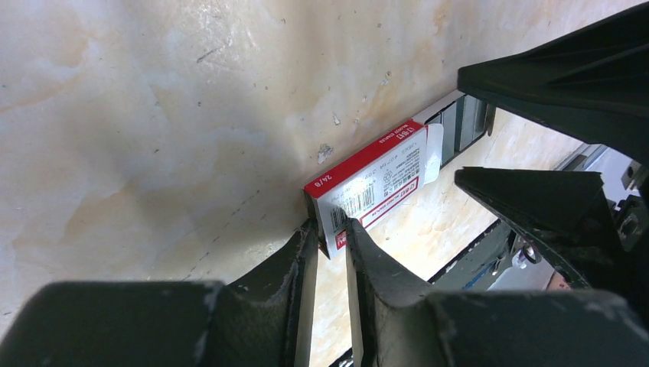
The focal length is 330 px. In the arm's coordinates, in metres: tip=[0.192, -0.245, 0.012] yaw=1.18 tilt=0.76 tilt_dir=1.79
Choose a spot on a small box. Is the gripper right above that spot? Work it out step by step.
Small box: pixel (359, 190)
Spot straight below the gripper: (329, 226)
Offset right in the image ≈ 0.013 m
Offset up in the image ≈ 0.016 m
Image right, in the arm's axes = (cos(yaw), sin(yaw)) = (cos(1.18), sin(1.18)) = (0.381, 0.925)
Image up, in the arm's axes = (-sin(yaw), cos(yaw)) = (-0.925, 0.381)
Move = offset right * image right + offset up * image up = 0.013 * (0.381, 0.925) + 0.016 * (-0.925, 0.381) = (-0.010, 0.018) m
New position = tip + move = (0.192, -0.245) + (-0.010, 0.018) = (0.182, -0.227) m
Distance to move = sqrt((-0.010)^2 + 0.018^2) = 0.021 m
Lined up (within 0.02 m)? 0.021 >= 0.02, so no
